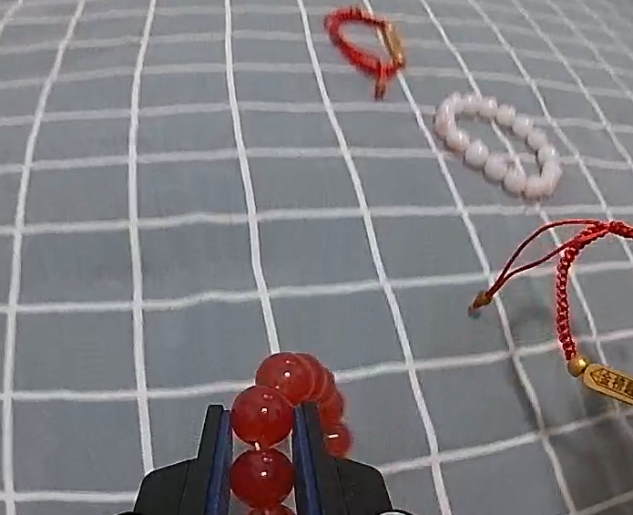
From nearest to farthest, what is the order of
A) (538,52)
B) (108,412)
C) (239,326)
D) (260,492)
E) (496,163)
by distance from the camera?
(260,492) → (108,412) → (239,326) → (496,163) → (538,52)

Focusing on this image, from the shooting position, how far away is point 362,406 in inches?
7.62

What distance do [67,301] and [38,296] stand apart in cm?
1.2

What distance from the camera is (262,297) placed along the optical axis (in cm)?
21.3

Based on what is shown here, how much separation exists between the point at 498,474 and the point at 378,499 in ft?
0.410

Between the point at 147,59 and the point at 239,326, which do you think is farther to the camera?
the point at 147,59

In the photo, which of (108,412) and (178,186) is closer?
(108,412)

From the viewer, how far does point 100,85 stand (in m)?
0.272

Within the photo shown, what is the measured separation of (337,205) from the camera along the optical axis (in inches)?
9.66

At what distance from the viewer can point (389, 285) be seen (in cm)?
22.6

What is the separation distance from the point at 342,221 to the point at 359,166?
1.43 inches

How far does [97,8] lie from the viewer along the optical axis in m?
0.326

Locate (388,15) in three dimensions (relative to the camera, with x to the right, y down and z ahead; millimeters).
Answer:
(54, -171, 370)

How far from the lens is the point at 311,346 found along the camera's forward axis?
0.669 feet

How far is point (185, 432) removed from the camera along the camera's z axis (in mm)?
177

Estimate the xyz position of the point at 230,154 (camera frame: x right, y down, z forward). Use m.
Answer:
(-0.039, -0.047, 0.252)

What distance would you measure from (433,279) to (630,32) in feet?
1.383

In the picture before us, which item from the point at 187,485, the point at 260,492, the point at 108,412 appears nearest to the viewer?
the point at 187,485

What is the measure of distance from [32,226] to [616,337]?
0.265 meters

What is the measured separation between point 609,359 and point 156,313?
19.6 cm

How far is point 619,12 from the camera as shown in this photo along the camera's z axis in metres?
0.492

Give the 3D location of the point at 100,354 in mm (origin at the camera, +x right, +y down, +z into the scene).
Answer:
(-77, 34, 188)

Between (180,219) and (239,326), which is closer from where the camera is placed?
(239,326)
